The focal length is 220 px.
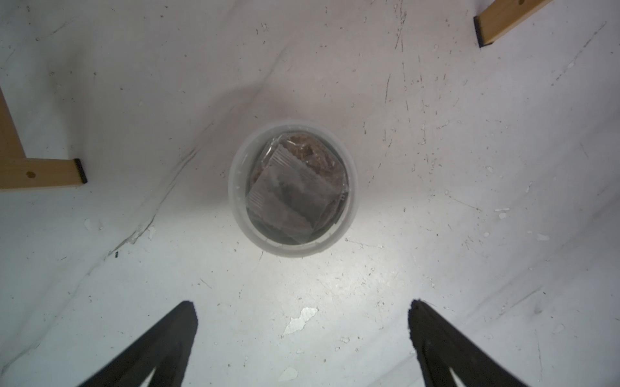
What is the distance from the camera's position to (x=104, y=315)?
7.54 inches

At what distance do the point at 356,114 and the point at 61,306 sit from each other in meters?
0.299

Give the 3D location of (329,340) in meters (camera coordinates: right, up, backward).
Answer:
(0.021, -0.119, -0.186)

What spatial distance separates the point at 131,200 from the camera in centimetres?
18.2

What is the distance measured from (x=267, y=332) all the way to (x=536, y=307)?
222mm

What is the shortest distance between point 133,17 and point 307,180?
190 millimetres

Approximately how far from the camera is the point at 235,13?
0.548 ft

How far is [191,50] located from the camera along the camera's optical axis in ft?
0.559

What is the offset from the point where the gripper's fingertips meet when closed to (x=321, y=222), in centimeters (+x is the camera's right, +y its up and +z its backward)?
(0.9, 3.4, -2.2)

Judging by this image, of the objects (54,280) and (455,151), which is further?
(54,280)

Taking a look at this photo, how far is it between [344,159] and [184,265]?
0.528 feet

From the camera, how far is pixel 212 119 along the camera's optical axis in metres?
0.174

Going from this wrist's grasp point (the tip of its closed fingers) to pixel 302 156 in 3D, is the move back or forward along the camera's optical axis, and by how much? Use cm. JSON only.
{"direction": "forward", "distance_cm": 2.0}

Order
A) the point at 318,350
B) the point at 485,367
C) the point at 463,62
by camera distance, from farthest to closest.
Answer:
1. the point at 318,350
2. the point at 463,62
3. the point at 485,367

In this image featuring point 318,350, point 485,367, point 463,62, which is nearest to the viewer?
point 485,367

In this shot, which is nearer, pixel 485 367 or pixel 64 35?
pixel 485 367

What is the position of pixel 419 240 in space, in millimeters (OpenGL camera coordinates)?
(93, -38, -176)

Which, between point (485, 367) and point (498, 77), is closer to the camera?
point (485, 367)

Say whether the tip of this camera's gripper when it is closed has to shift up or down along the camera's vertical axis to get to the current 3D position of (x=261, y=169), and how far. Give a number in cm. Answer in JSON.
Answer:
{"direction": "up", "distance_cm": 6.1}

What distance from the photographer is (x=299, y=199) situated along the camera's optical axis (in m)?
0.117

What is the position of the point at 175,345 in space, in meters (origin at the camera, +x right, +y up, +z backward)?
(-0.046, -0.052, -0.078)

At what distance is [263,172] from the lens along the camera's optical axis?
0.378 feet

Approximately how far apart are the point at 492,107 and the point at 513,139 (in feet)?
0.093

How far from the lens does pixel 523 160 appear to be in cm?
16.8

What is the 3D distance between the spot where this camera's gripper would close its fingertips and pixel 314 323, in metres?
0.106

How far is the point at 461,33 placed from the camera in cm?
16.2

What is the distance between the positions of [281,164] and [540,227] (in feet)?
0.692
